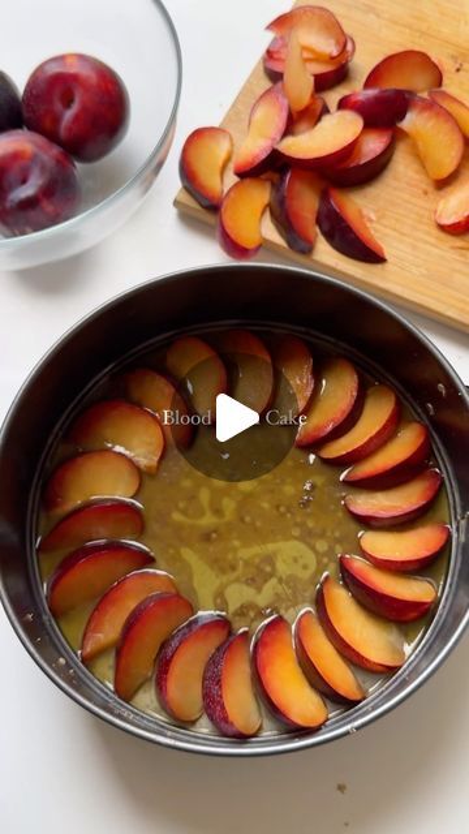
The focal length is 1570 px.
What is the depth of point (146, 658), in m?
0.719
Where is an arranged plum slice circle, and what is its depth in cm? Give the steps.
Pixel: (207, 636)
Opposite edges: (117, 695), (395, 394)
Size in pixels = √((395 - 117)² + (695 - 394)²) = 410 px
True size ≈ 19.0 cm
Distance = focal length × true size / size in pixels = 1570 × 19.0 / 410 = 72.8 cm
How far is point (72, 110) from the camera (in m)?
0.750
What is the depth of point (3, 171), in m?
0.734
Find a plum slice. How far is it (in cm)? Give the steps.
Pixel: (285, 678)
Opposite edges: (263, 624), (309, 729)
Size in pixels = √((309 - 263)² + (729 - 624)²) = 115 px
True size ≈ 5.1 cm
Distance = focal length × true size / size in pixels = 1570 × 5.1 / 115 = 69.6 cm
